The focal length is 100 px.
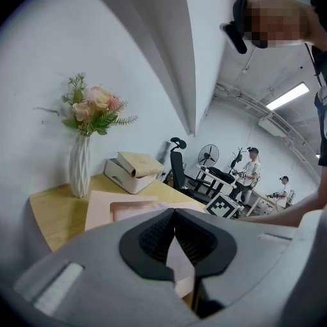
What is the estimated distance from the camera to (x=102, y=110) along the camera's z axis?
0.638 feet

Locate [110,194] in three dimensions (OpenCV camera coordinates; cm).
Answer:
(-17.4, 10.2, 29.1)

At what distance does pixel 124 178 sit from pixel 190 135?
2.745 meters

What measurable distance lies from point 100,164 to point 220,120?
3.680 metres

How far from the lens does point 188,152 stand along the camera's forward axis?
330.5cm

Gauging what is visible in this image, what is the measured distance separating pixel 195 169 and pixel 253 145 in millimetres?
2357

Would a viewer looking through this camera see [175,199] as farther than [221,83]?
No

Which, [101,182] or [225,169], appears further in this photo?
[225,169]

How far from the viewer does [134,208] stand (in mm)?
342

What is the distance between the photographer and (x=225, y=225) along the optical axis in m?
0.058

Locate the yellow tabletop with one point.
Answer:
[56, 216]

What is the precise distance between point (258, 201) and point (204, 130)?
10.523ft

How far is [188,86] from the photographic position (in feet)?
2.111

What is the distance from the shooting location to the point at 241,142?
2.729 meters

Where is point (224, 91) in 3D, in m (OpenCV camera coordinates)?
(1.794, -2.221, 2.154)

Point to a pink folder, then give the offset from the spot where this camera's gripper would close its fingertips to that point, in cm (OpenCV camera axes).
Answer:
(105,208), offset (-18.2, 7.1, 12.6)

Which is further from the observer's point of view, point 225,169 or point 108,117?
point 225,169

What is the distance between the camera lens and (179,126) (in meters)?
1.397

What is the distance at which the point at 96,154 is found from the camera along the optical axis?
1.279 ft
